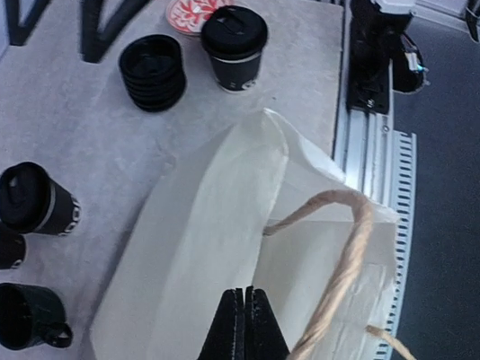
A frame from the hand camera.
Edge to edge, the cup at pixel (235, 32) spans 7.8 cm.
